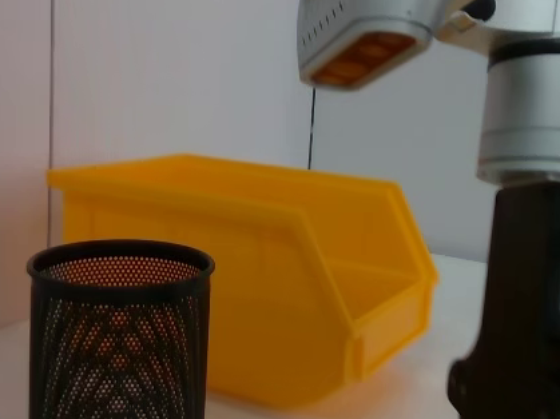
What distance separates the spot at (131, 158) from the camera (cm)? Around 67.2 centimeters.
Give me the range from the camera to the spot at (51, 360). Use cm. Around 35.1 centimeters.
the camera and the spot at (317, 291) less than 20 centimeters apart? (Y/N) N
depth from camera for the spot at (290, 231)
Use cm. Somewhere near 43.4 centimeters.
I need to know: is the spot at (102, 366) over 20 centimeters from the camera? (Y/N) Y
